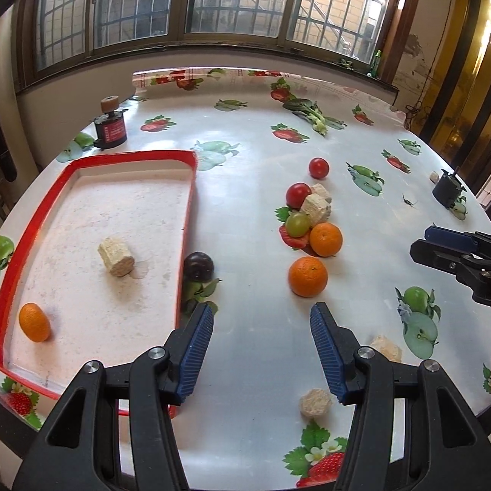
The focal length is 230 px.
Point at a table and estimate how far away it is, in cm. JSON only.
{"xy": [246, 158], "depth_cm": 34.1}
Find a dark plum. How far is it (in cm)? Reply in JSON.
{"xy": [198, 267], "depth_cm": 19.2}
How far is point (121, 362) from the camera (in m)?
0.146
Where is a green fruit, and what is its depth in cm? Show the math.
Pixel: (297, 223)
Edge pixels: (292, 213), (303, 236)
Size in the image = √((303 − 292)² + (236 − 213)²) = 25 px
Real size ≈ 2.7 cm
Distance from the camera = focal length × real size ÷ size in the image = 230 × 2.7 ÷ 25 = 24.8 cm
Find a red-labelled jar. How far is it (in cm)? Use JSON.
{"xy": [111, 128], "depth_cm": 30.0}
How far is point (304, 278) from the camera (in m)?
0.194
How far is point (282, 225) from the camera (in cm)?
26.4
